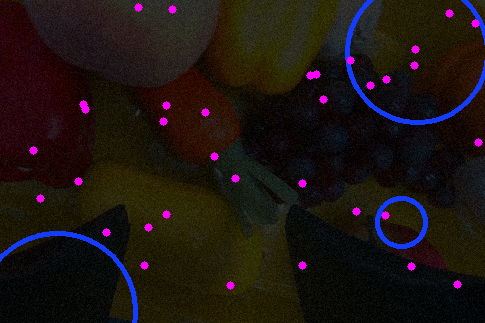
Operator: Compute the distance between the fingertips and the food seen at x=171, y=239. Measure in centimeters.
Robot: 3.0
